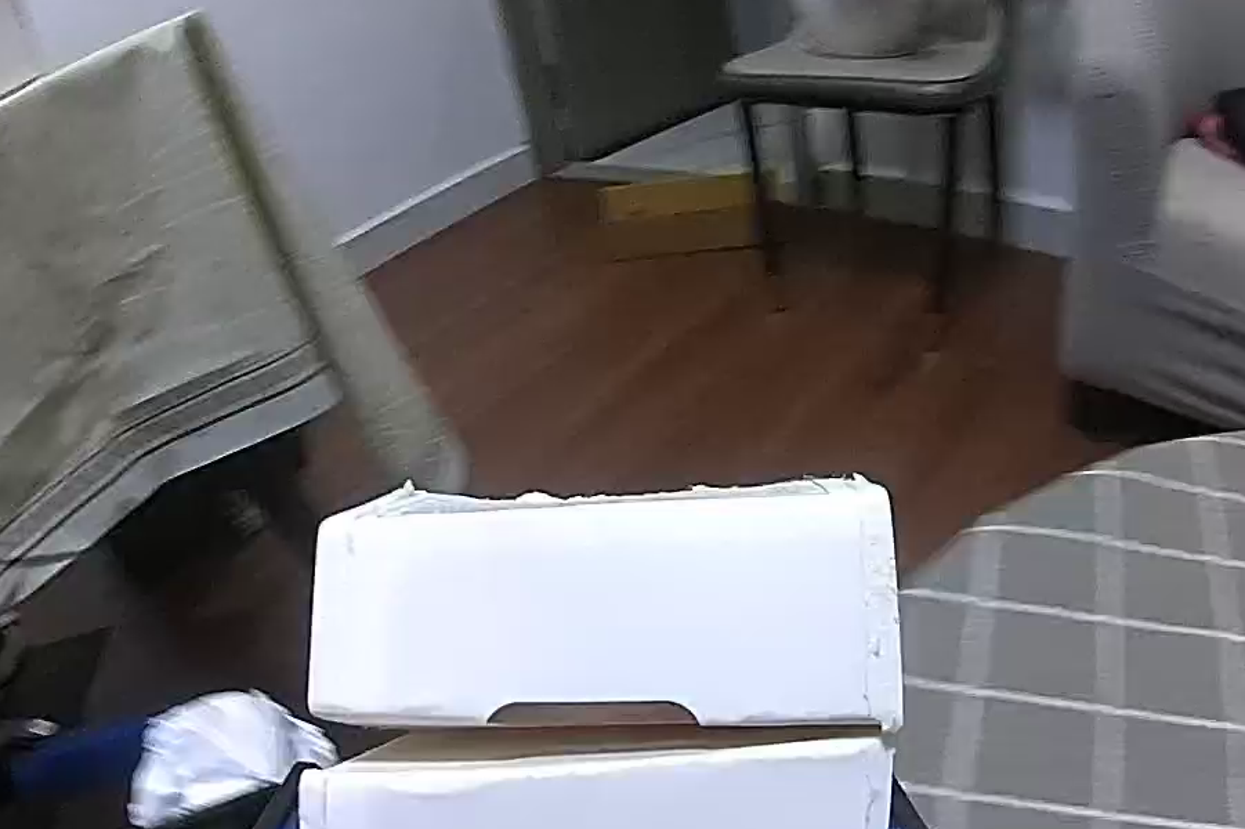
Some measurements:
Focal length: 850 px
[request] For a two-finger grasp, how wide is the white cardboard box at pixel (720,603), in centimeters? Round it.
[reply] The white cardboard box at pixel (720,603) measures 3 cm across.
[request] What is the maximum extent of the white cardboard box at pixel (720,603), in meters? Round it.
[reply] In the real world, the longest dimension of the white cardboard box at pixel (720,603) is about 0.07 m.
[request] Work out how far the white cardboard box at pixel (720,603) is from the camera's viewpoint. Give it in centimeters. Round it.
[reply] The range from the camera to the white cardboard box at pixel (720,603) is 10 cm.
